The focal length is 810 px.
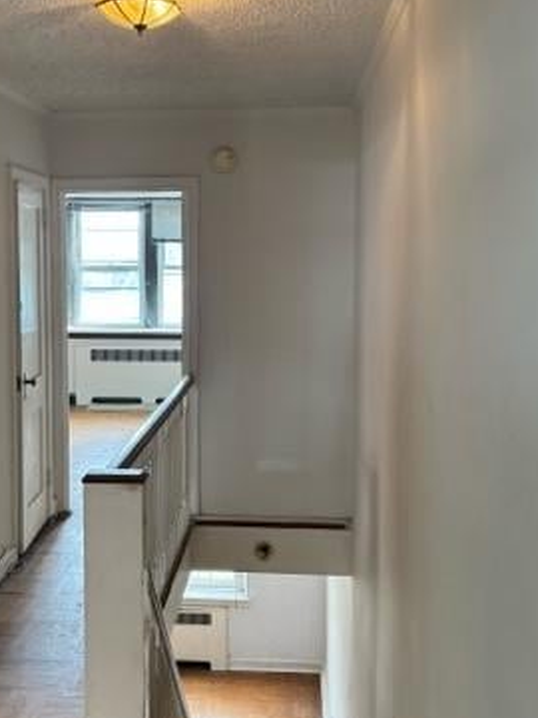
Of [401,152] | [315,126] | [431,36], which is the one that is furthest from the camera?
[315,126]

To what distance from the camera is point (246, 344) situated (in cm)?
495

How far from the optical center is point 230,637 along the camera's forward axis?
310 inches

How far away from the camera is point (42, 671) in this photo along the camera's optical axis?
324cm

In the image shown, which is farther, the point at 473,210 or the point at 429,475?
the point at 429,475

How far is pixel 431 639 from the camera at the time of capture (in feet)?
7.67

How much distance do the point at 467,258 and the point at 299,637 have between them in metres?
6.70

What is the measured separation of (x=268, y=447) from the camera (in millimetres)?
5041

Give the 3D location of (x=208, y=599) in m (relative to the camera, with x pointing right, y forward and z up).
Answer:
(-0.60, 7.85, -2.31)

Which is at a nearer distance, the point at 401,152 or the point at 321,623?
the point at 401,152

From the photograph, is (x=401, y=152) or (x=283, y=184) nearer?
(x=401, y=152)

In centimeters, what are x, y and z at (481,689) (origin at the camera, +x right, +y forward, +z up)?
(43, 173, -68)

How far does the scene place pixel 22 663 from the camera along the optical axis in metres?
3.30

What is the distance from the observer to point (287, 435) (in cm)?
503

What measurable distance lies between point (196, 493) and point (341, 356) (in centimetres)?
125

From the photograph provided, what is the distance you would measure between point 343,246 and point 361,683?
2457 mm

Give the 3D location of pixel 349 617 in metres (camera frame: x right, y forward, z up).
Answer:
(0.51, 5.32, -1.66)

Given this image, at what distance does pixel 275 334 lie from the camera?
4.94 meters

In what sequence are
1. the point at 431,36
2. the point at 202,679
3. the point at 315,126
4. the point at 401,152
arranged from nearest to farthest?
the point at 431,36, the point at 401,152, the point at 315,126, the point at 202,679

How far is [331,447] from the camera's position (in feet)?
16.5

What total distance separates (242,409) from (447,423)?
298 cm

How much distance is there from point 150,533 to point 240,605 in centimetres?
469

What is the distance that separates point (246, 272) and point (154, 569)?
200 cm
